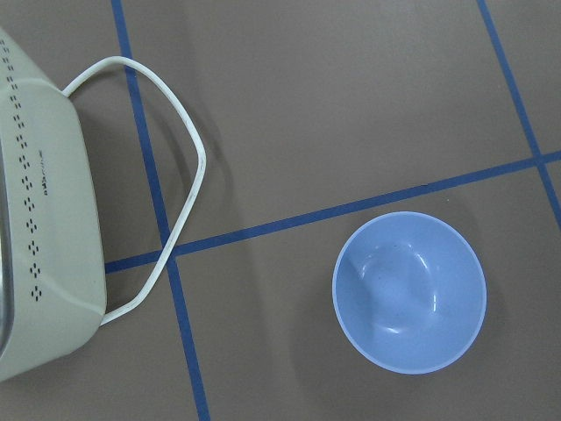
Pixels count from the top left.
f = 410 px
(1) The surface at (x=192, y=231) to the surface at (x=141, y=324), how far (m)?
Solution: 0.098
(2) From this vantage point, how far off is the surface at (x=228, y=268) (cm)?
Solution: 39.7
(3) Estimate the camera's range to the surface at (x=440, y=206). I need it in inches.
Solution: 16.8
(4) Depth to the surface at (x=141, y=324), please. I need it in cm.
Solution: 38.1
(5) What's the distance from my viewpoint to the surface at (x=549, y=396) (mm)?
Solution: 403
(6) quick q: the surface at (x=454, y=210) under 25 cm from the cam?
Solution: no
